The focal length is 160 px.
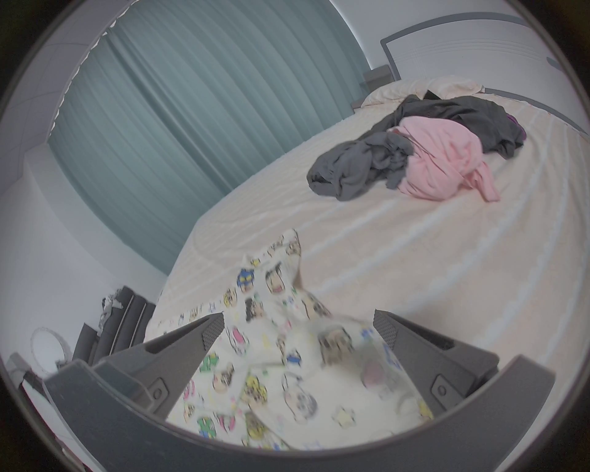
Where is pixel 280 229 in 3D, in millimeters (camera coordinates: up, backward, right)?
(17, -386, -35)

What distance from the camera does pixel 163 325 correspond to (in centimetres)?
36.8

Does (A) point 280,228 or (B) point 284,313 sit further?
(A) point 280,228

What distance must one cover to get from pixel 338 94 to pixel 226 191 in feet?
4.511

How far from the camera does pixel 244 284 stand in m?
0.299

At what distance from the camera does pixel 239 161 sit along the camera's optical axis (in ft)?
4.180

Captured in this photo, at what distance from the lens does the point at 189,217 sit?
1486 millimetres

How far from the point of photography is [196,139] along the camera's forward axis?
3.541 ft

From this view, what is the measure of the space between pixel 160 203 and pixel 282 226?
168.2 cm

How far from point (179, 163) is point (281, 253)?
1505 millimetres

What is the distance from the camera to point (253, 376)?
0.502 ft

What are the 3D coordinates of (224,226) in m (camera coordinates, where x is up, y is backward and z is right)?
(0.040, -0.642, -0.299)

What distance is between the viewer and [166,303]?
1.616 feet

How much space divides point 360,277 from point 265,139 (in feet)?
4.509

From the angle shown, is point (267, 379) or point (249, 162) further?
point (249, 162)

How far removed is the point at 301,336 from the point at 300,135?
1.460m

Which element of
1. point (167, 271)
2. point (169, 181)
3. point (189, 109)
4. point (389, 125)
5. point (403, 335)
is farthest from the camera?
point (167, 271)

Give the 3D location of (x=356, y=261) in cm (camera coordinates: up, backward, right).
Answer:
(-3.7, -21.8, 9.0)

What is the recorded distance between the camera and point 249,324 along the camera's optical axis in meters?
0.232

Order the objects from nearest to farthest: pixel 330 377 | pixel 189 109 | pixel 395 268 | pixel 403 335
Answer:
pixel 403 335, pixel 330 377, pixel 395 268, pixel 189 109

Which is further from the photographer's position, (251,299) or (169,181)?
(169,181)

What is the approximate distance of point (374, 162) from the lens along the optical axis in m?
0.264

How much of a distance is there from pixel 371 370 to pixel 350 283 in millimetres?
109
